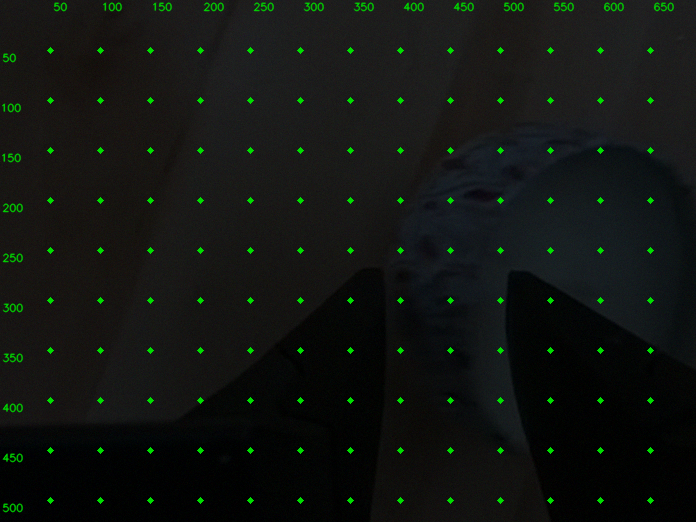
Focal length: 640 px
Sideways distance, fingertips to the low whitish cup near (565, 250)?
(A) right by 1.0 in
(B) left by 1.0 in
(A)
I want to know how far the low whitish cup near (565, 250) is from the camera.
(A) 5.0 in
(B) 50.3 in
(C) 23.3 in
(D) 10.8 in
(A)
